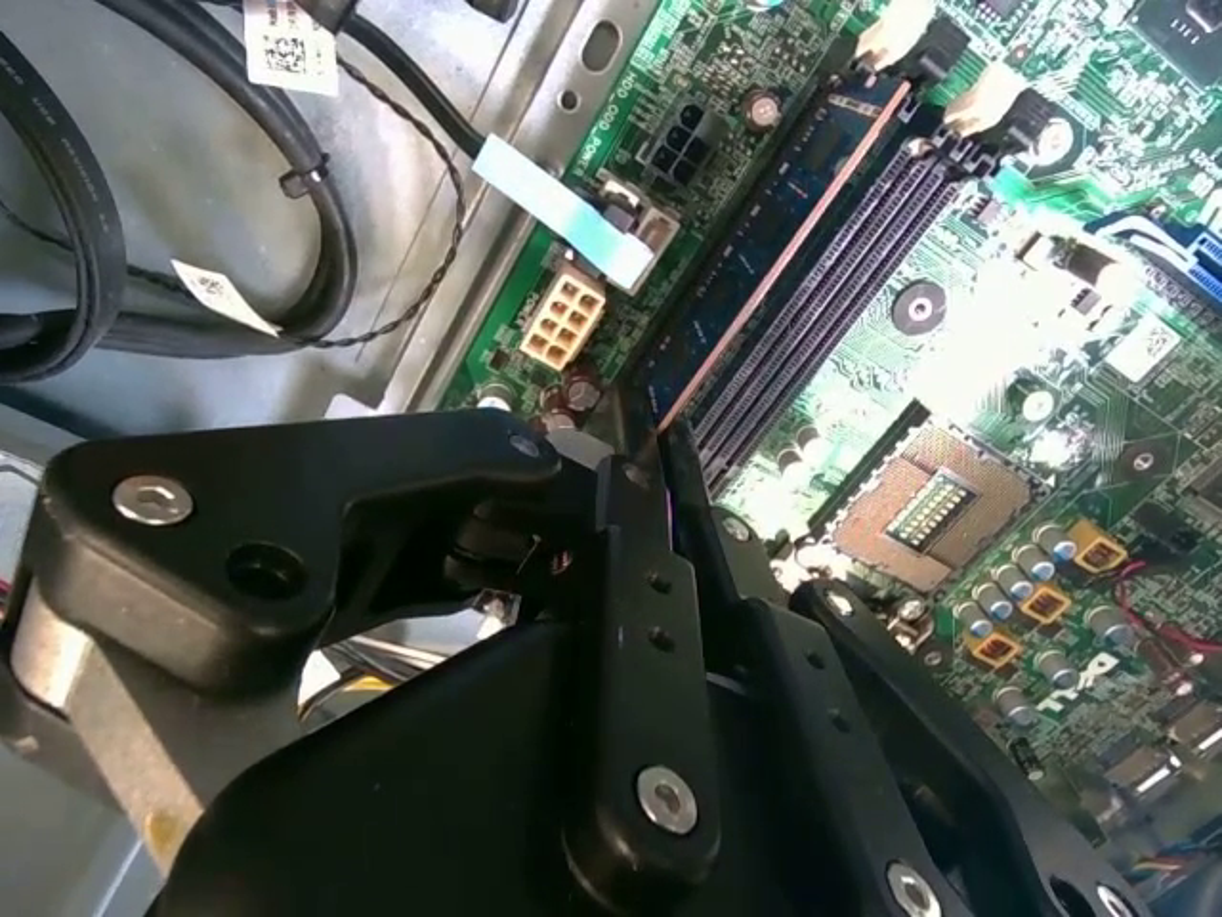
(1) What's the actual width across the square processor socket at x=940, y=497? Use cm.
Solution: About 3.9 cm
